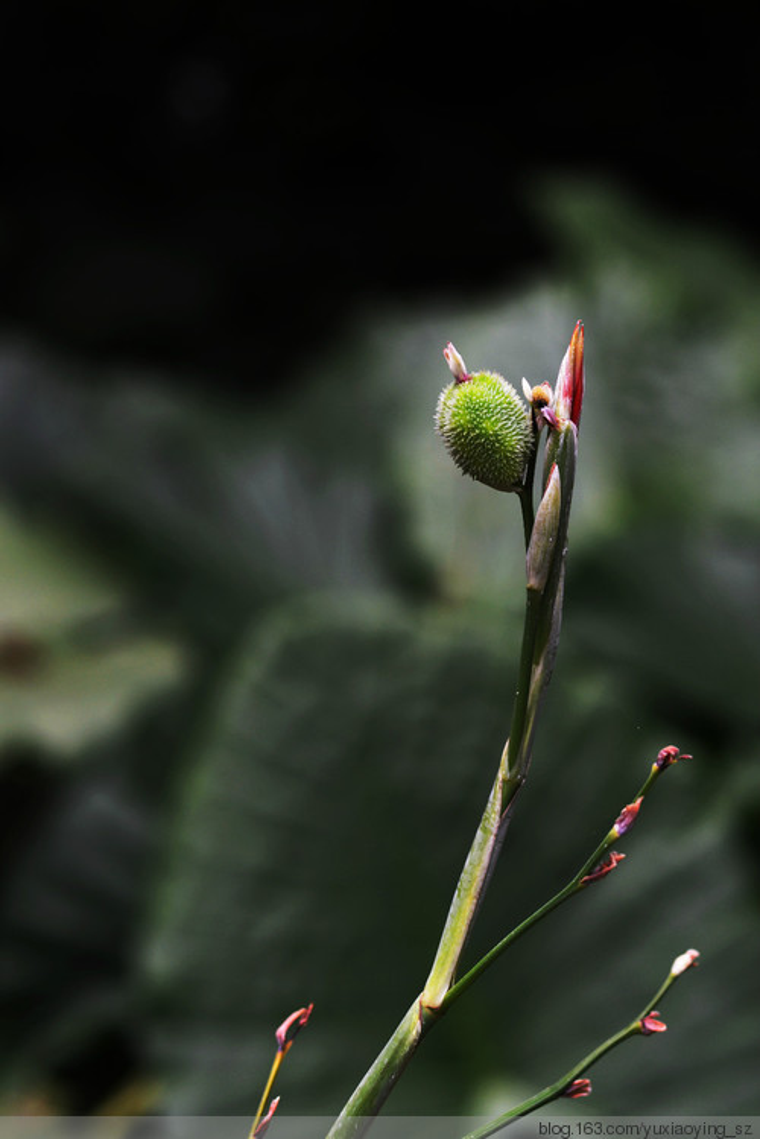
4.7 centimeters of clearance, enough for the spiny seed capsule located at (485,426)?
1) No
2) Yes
2) Yes
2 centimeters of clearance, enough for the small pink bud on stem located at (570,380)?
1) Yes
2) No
1) Yes
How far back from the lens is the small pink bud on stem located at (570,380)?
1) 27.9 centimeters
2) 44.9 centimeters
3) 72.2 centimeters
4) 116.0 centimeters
2) 44.9 centimeters
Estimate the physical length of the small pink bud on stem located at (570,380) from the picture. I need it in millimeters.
23 millimeters.
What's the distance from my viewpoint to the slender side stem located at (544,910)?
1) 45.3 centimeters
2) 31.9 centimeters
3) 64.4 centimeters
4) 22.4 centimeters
1) 45.3 centimeters
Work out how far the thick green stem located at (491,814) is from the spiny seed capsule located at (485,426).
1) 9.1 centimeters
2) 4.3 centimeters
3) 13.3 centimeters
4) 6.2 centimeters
1) 9.1 centimeters
